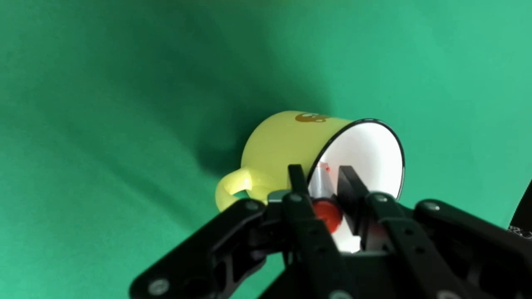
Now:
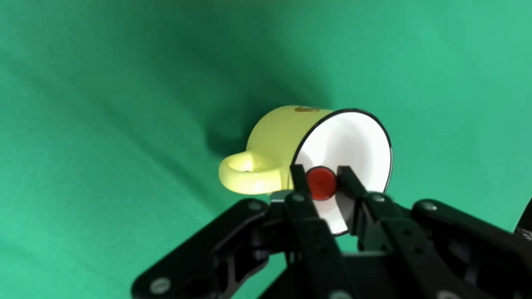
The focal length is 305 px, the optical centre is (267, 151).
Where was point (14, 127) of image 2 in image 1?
out of view
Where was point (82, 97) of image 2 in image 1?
[39, 118]
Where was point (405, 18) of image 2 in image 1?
[401, 18]
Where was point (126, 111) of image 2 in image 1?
[94, 132]
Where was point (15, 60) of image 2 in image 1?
out of view
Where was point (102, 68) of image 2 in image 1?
[63, 83]
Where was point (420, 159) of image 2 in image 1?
[417, 166]
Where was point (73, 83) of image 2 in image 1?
[27, 101]
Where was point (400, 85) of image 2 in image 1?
[397, 89]
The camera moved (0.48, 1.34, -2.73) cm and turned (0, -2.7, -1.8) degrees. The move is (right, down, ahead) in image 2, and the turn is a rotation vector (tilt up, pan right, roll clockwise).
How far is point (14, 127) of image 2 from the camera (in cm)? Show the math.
Same point in image 1: out of view, so can't triangulate
Depth by eye ≈ 19.1 cm
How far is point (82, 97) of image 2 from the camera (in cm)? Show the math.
Same point in image 1: (39, 118)
Lens distortion: small
Without the rotation = (39, 118) rotated by (0, 2.7, 1.8) degrees = (62, 112)
Disparity in x = 62 − 82 = -20 px
Pixels from centre = 62 − 267 = -205 px
Depth = (focal length × move right − pixels from centre × move ahead) / disparity = (305 × 0.48 − (-205) × (-2.73)) / (-20) = (146.4 − 559.65) / (-20) = -413.25 / (-20) = 20.7 cm
